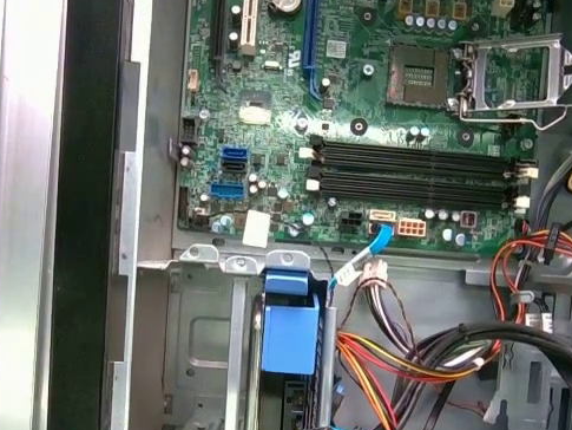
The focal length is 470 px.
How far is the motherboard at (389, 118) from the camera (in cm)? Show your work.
True size ≈ 24.0 cm
Edge pixels: (183, 109), (532, 125)
Size in pixels = √((532 - 183)² + (125 - 109)²) = 349 px
Depth = focal length · true size / size in pixels = 470 · 24.0 / 349 = 32.3 cm
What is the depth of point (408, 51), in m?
0.316
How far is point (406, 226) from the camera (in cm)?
31.3
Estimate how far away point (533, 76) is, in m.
0.317
